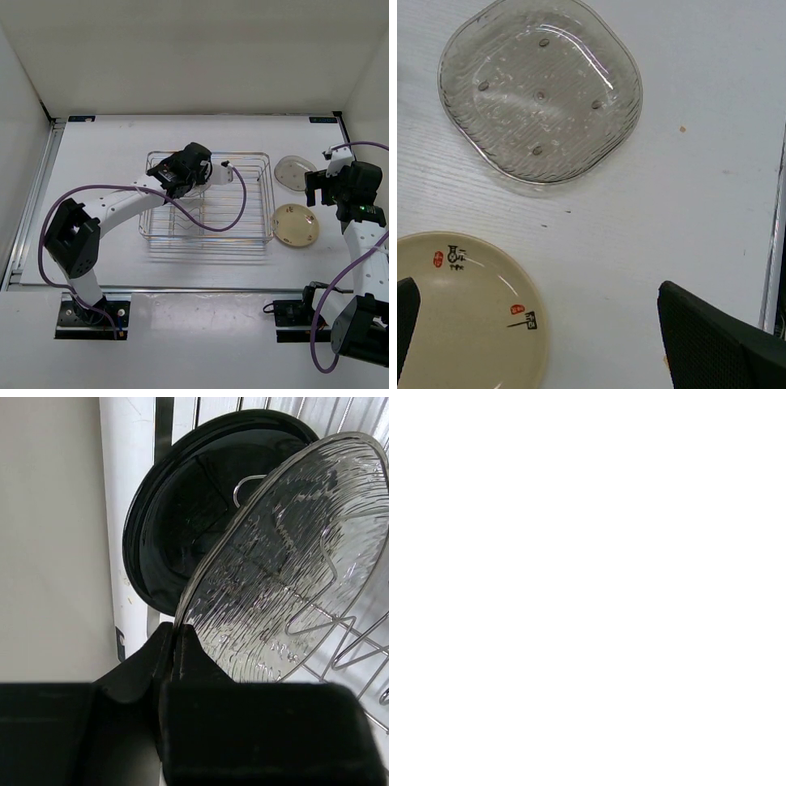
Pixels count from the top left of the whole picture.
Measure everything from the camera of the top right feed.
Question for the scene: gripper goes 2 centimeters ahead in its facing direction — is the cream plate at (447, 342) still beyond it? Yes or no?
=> yes
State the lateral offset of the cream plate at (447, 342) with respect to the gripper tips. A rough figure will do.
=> 7 centimeters left
